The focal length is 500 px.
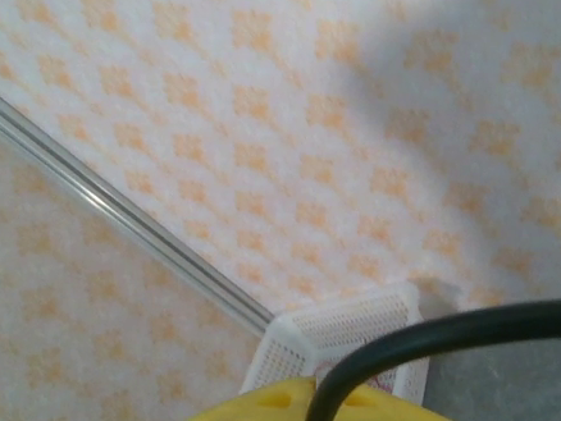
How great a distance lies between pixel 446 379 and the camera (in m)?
0.711

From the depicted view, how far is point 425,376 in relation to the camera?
0.713m

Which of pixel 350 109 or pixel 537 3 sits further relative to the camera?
pixel 350 109

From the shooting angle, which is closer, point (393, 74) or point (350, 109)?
point (393, 74)

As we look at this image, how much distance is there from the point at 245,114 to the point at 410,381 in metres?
0.413

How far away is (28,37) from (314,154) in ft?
1.283

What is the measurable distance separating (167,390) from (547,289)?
0.605 metres

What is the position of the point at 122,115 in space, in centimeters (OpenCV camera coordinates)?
(-21.6, -13.0, 70.6)

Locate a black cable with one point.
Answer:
(507,321)

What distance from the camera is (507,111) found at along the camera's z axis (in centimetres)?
49.3

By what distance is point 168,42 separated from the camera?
58.5cm

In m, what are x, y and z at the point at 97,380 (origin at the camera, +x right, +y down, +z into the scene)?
(-0.270, 0.253, 0.763)

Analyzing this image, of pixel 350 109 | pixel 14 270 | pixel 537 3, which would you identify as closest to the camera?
pixel 537 3

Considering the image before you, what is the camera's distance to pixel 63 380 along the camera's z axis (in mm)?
732

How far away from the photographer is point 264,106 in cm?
60.5

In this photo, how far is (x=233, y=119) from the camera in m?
0.638

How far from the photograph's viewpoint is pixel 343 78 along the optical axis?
21.08 inches

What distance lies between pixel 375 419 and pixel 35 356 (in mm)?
757
